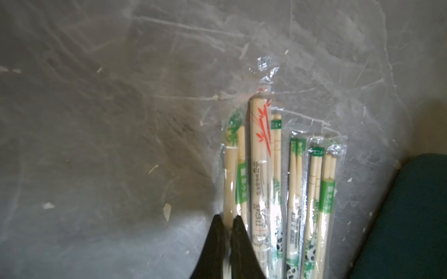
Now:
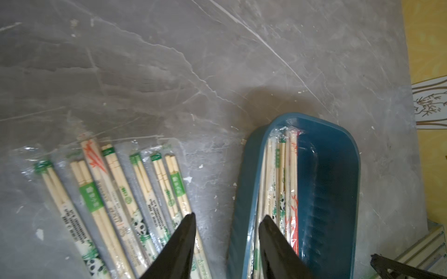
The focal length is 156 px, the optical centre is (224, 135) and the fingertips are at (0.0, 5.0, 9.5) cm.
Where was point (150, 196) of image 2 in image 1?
[299, 203]
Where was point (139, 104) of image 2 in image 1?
[321, 69]
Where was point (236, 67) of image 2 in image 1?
[425, 62]
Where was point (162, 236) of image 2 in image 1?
[292, 256]
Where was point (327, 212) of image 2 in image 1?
out of view
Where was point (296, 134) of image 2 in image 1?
out of view
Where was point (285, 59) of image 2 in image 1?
out of view
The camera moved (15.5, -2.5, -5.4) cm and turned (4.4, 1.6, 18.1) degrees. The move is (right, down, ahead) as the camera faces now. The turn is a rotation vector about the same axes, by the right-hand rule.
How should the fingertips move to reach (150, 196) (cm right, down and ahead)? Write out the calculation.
In image 1: (299, 203)
Lens distortion: small
Without the rotation = (299, 203) rotated by (-4.4, -1.6, -18.1) degrees = (315, 190)
Parallax in x = 315 - 150 = 165 px
Pixels from centre = 315 - 224 = 91 px
Depth = (focal length × move right - pixels from centre × move ahead) / parallax = (156 × 15.5 - 91 × (-5.4)) / 165 = (2418 - (-491.4)) / 165 = 2909.4 / 165 = 17.6 cm
Right of the camera ≈ -8.3 cm
Down from the camera ≈ 6.4 cm
From the fingertips = (right, down, depth) - fingertips = (-8.3, 6.4, 17.6) - (0.0, 5.0, 9.5) = (-8.3, 1.4, 8.1) cm
Between the fingers? no
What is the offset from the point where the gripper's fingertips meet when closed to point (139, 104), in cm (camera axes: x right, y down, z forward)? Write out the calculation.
In image 1: (321, 69)
Lens distortion: small
Without the rotation = (321, 69) rotated by (-4.4, -1.6, -18.1) degrees = (290, 59)
Parallax in x = 290 - 139 = 151 px
Pixels from centre = 290 - 224 = 66 px
Depth = (focal length × move right - pixels from centre × move ahead) / parallax = (156 × 15.5 - 66 × (-5.4)) / 151 = (2418 - (-356.4)) / 151 = 2774.4 / 151 = 18.4 cm
Right of the camera ≈ -9.9 cm
Down from the camera ≈ -3.5 cm
From the fingertips = (right, down, depth) - fingertips = (-9.9, -3.5, 18.4) - (0.0, 5.0, 9.5) = (-9.9, -8.5, 8.9) cm
Between the fingers? no
